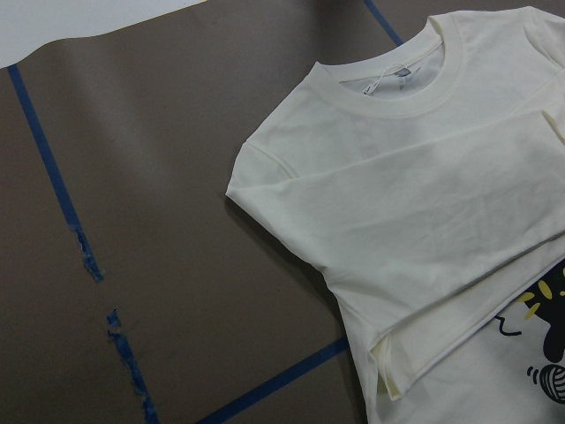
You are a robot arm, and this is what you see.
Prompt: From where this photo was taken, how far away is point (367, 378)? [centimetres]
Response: 32.9 centimetres

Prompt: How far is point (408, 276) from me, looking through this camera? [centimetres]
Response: 36.9 centimetres

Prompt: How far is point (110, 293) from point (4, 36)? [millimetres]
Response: 316 millimetres

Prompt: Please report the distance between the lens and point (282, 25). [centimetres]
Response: 47.3 centimetres

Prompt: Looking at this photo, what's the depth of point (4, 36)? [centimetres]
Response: 44.0 centimetres

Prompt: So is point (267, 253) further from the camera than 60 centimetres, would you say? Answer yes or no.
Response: No

